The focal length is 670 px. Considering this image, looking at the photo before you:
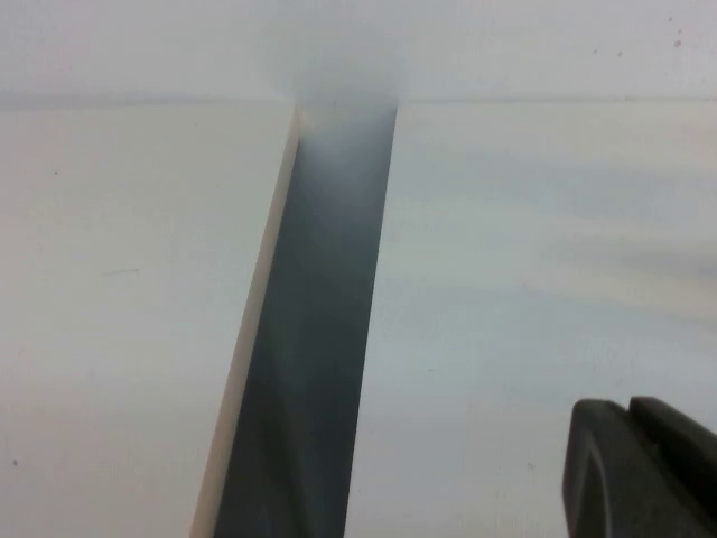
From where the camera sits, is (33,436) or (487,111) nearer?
(33,436)

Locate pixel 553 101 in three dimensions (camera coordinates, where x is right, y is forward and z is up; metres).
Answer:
(0.173, 0.592, 0.154)

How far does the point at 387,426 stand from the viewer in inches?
12.58

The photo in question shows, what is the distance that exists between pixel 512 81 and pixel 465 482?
40.0 cm

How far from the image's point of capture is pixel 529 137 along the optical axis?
1.789ft

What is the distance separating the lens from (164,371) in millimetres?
371

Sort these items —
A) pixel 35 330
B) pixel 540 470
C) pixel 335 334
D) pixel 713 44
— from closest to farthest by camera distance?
pixel 540 470 → pixel 35 330 → pixel 713 44 → pixel 335 334

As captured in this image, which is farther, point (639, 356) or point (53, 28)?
point (53, 28)

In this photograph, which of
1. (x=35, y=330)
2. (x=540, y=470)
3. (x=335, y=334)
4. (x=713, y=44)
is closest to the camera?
(x=540, y=470)

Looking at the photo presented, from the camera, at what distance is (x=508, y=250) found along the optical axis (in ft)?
1.396

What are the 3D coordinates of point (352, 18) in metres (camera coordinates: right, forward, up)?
(-0.002, 0.567, 0.217)

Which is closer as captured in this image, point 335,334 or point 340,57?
point 340,57

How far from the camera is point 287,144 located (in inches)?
23.11

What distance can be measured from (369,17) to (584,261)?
28.7cm

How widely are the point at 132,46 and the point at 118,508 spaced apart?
0.445 metres

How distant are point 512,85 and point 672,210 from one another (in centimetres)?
19.9

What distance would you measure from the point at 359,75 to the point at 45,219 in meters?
0.285

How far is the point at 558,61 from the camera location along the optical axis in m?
0.569

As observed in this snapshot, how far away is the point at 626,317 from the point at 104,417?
279 millimetres

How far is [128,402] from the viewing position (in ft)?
1.161

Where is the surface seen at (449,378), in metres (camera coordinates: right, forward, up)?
(0.048, 0.341, -0.051)

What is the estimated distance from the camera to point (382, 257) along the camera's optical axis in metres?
0.435

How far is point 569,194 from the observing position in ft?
1.553
